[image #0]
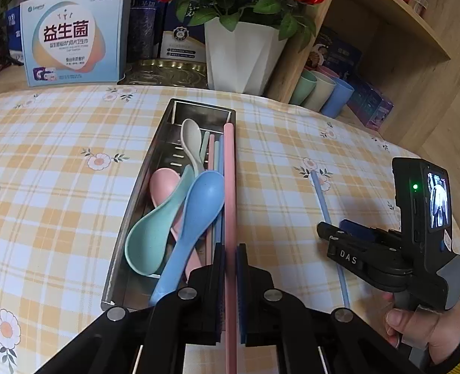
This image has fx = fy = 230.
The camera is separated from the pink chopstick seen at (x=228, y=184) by 16 centimeters.
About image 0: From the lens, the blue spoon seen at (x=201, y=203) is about 22 centimeters away.
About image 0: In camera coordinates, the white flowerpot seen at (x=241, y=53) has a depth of 36 centimeters.
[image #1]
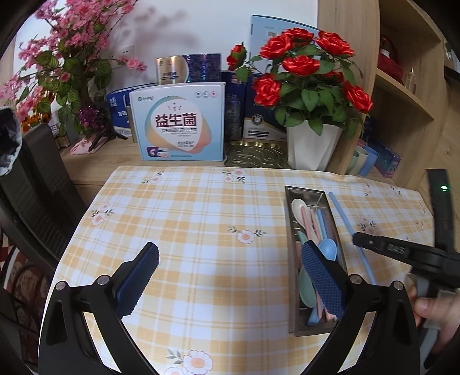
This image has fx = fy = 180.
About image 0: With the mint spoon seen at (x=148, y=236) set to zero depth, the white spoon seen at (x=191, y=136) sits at 12 centimeters.
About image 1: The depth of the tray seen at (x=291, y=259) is 25 centimeters.
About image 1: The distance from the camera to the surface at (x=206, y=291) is 23 centimeters.
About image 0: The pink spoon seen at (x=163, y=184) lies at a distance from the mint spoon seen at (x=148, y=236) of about 6 centimeters.
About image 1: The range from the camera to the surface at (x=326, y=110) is 31 centimeters.
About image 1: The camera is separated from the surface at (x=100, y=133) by 62 centimeters.
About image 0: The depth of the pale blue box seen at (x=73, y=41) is 34 centimeters.
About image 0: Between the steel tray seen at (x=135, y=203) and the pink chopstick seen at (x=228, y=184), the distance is 9 centimeters.
